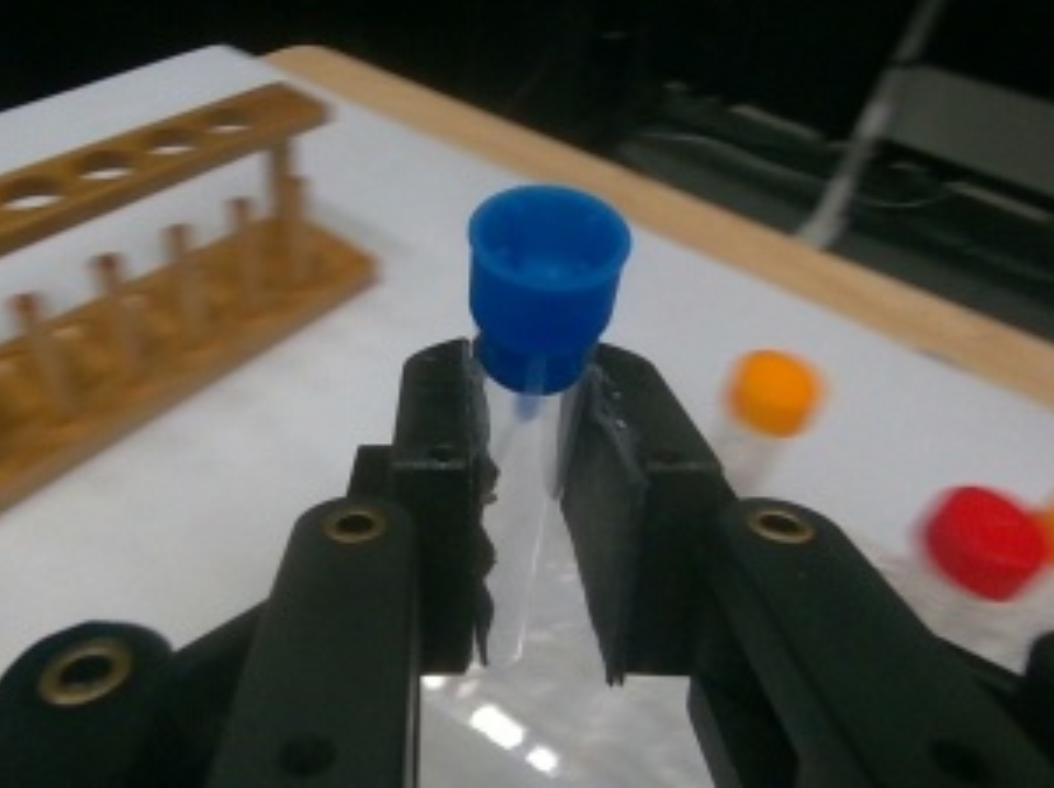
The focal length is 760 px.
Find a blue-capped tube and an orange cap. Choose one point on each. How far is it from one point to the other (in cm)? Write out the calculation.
Blue-capped tube: pixel (548, 236), depth ≈ 6.6 cm
Orange cap: pixel (775, 390), depth ≈ 18.0 cm
Gap in the image plane ≈ 7.1 cm
Depth gap = 18.0 - 6.6 = 11.4 cm
Straight-line distance = √(gap in the image plane² + depth gap²) = √(7.1² + 11.4²) = 13.4 cm
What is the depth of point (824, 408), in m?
0.357
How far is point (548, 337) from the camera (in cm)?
6.6
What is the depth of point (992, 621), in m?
0.156
